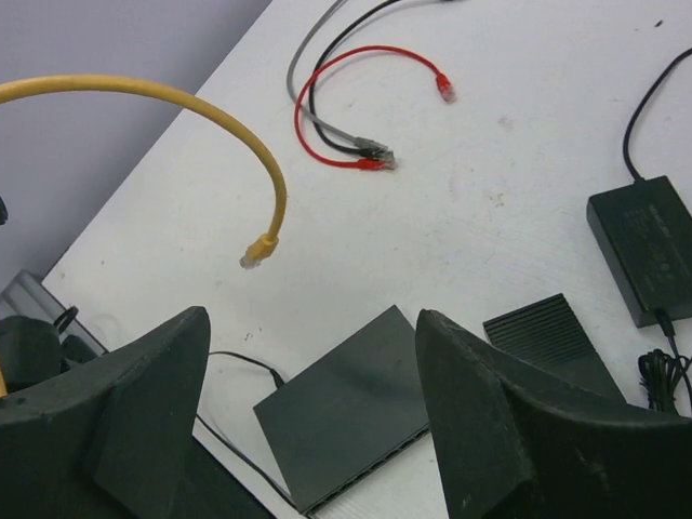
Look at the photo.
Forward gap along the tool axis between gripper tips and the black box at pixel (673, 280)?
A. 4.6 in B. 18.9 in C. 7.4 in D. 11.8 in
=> A
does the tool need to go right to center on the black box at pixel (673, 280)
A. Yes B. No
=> A
